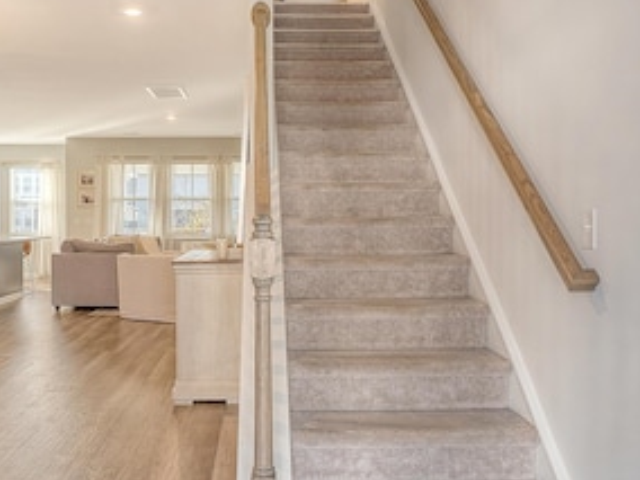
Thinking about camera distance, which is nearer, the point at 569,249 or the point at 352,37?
the point at 569,249

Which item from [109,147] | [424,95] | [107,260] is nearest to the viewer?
[424,95]

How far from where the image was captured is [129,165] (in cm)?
1219

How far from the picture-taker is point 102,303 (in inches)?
334

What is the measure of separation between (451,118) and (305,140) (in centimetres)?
89

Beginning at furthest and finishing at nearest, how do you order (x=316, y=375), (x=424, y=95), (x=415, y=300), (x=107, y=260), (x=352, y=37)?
(x=107, y=260) → (x=352, y=37) → (x=424, y=95) → (x=415, y=300) → (x=316, y=375)

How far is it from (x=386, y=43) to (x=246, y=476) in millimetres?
3736

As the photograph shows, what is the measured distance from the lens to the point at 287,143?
4052 mm

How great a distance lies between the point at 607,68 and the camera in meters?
2.04

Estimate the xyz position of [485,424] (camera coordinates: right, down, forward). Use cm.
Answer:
(58, 65, 260)

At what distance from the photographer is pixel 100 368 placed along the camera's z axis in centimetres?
535

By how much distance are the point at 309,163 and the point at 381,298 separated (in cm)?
100

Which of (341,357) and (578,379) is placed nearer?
(578,379)

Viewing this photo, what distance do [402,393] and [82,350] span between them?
408 cm

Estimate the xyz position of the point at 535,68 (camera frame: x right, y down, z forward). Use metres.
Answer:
(0.76, -0.61, 2.58)

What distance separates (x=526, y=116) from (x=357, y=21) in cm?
332

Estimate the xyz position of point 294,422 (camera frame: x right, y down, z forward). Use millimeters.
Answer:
(-98, 662, 2623)

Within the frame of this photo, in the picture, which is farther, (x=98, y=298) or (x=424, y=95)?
(x=98, y=298)

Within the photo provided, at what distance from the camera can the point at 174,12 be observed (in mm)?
4858

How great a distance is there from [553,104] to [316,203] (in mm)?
1524

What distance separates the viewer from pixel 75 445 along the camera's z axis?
3551mm

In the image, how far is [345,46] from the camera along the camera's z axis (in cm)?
524

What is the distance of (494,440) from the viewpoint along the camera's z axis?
8.29 feet
